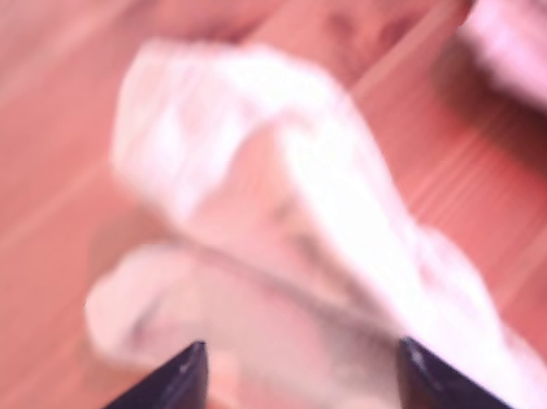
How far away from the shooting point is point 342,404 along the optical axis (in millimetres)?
184

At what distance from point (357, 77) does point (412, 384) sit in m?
0.155

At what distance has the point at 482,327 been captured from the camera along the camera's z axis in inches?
7.81

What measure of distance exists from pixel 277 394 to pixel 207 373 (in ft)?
0.207

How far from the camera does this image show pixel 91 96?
233mm

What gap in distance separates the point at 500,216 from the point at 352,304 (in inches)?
3.01

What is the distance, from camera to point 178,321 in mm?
191

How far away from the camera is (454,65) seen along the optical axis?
24.8 centimetres

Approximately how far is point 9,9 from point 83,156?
76 millimetres

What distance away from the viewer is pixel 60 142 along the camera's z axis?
0.735 feet

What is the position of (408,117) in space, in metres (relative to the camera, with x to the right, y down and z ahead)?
(0.054, -0.035, 0.237)

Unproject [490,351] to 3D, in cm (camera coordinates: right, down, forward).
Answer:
(7.3, 4.9, 19.4)

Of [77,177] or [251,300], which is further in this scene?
[77,177]

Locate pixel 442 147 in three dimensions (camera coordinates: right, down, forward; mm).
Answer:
(67, -22, 232)

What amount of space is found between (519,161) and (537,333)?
68 mm

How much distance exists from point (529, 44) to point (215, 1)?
5.01 inches

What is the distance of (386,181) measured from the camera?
0.224m

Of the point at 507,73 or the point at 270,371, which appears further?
the point at 507,73

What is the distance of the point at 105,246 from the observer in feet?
0.684

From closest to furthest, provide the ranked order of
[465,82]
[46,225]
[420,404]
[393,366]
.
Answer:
[420,404], [393,366], [46,225], [465,82]

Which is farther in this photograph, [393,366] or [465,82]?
[465,82]

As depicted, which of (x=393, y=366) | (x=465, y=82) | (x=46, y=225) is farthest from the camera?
(x=465, y=82)

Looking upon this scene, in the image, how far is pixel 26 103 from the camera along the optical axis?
9.05 inches
